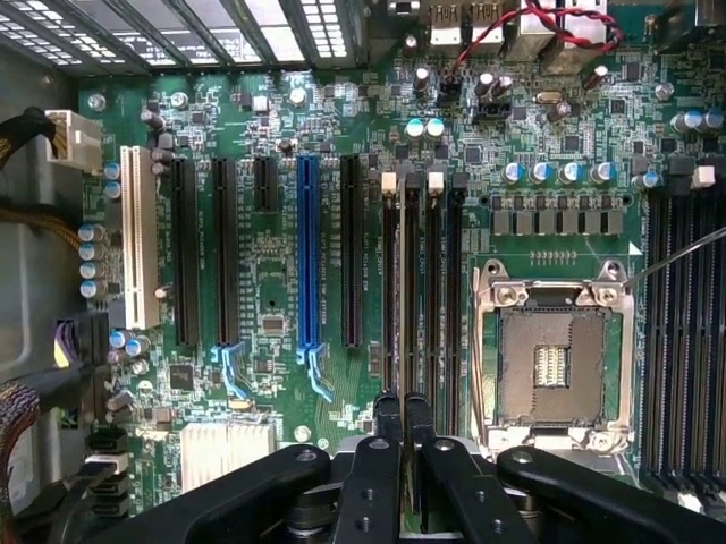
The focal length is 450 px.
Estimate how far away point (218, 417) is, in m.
0.23
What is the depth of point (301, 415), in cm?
22.3
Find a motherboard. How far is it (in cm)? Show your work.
Position in the image: (311, 240)
Opposite edges: (83, 276), (648, 244)
Size in pixels = √((648 − 83)² + (276 − 244)²) = 566 px
Physical size ≈ 27.2 cm
Depth = focal length × physical size / size in pixels = 450 × 27.2 / 566 = 21.6 cm
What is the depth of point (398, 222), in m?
0.21
